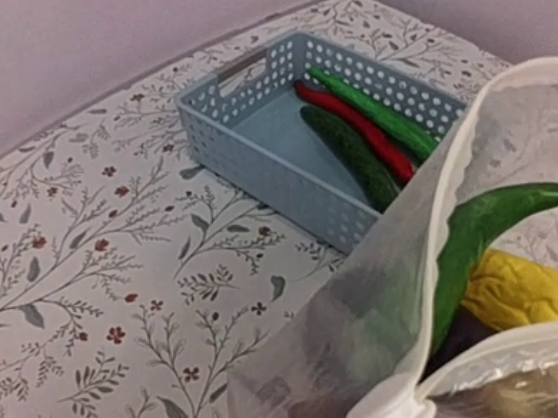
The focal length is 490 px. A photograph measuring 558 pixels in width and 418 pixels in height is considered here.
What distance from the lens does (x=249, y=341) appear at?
1.307 feet

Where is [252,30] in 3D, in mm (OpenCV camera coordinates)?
(-47, -292, 766)

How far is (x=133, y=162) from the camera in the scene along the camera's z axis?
1.804ft

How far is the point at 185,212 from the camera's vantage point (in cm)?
49.8

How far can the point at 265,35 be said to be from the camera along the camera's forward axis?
2.476ft

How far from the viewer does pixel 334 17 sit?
80.5 cm

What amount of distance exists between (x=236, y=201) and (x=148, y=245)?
10.3 centimetres

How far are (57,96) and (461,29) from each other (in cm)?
69.2

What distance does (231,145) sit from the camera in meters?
0.465

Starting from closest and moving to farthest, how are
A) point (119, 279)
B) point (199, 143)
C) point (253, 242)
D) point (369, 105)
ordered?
point (119, 279) < point (253, 242) < point (199, 143) < point (369, 105)

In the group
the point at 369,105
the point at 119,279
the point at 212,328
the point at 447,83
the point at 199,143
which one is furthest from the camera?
the point at 447,83

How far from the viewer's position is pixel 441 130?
0.530 m

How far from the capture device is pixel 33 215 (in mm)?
500

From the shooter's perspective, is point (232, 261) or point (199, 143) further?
point (199, 143)

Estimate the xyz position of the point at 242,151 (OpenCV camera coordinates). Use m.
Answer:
(-0.034, -0.054, 0.457)

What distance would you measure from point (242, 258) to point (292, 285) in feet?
0.184

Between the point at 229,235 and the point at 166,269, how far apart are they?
7.1cm

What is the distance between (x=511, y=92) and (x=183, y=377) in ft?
1.047

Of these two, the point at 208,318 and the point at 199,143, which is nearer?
the point at 208,318

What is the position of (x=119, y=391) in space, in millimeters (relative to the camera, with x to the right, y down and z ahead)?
(-134, 146, 368)

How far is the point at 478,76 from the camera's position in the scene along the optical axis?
691 millimetres

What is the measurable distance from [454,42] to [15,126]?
0.689 metres

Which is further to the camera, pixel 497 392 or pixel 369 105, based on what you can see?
pixel 369 105
